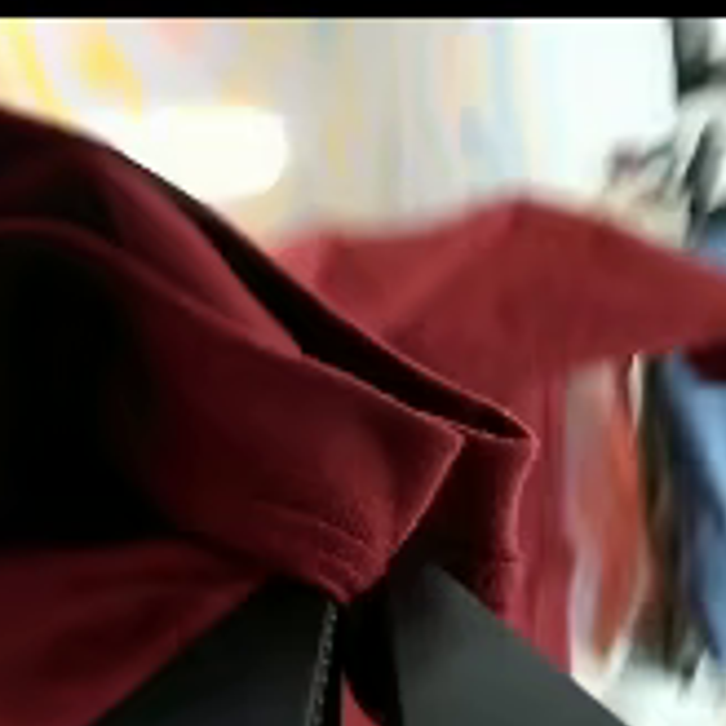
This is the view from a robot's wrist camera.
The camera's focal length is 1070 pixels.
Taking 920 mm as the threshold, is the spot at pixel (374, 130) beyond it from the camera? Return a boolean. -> False
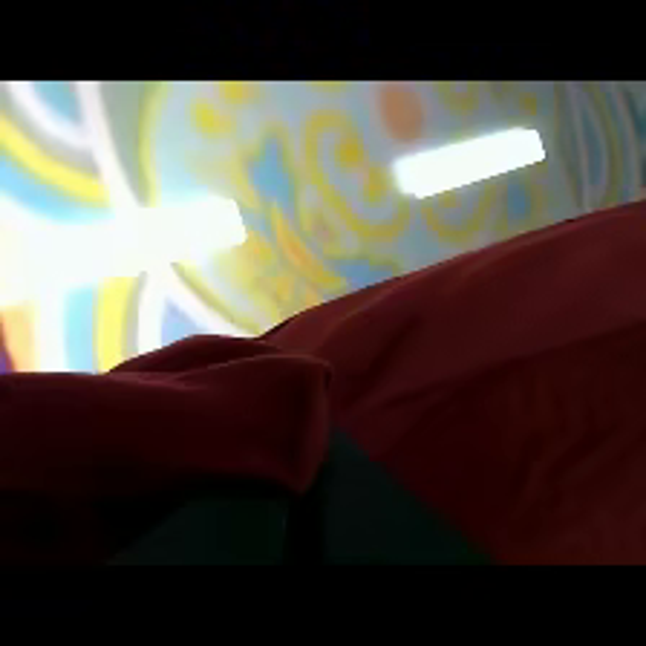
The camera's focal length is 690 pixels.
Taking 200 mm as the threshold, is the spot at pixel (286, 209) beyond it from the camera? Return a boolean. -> True
